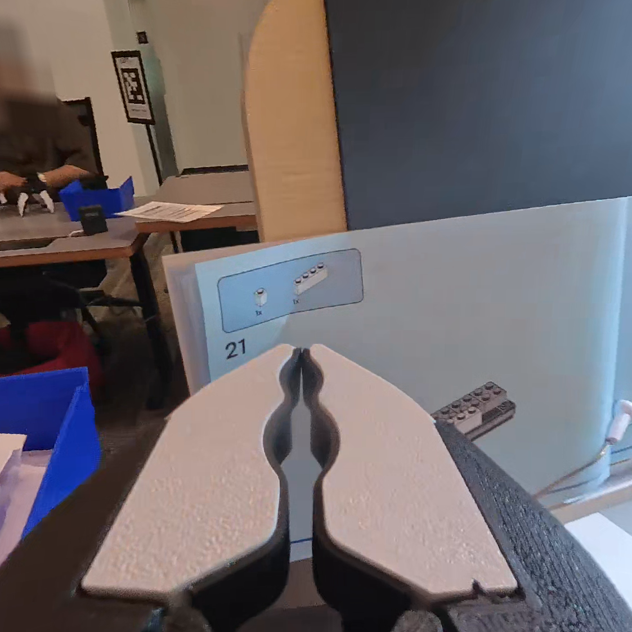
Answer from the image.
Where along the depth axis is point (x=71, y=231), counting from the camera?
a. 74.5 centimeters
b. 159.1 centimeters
b. 159.1 centimeters
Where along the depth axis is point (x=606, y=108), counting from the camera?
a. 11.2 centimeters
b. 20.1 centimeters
b. 20.1 centimeters
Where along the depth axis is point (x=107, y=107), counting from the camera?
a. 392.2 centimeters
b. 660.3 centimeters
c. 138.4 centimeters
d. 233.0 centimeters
a. 392.2 centimeters
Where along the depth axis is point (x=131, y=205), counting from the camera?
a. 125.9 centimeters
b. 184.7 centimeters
b. 184.7 centimeters
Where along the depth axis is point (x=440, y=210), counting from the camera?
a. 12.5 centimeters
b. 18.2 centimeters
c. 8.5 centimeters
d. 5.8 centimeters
b. 18.2 centimeters
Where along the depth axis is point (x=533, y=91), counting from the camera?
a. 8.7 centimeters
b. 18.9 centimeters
b. 18.9 centimeters
